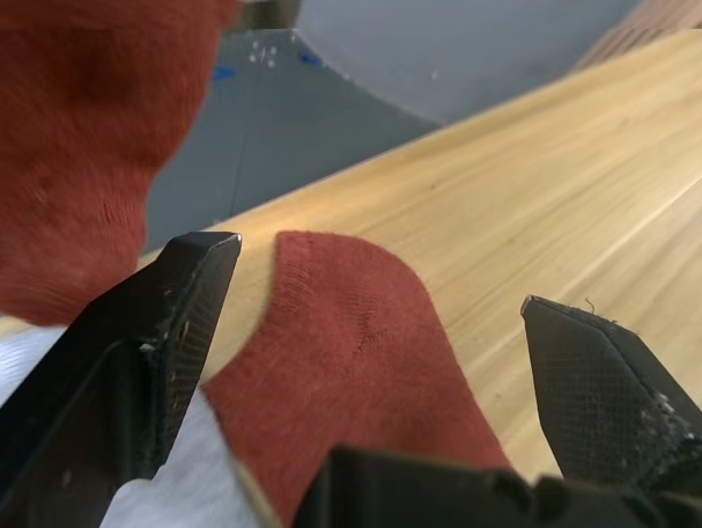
[INFO] counter pixel: x=589, y=190
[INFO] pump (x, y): can't see any pump
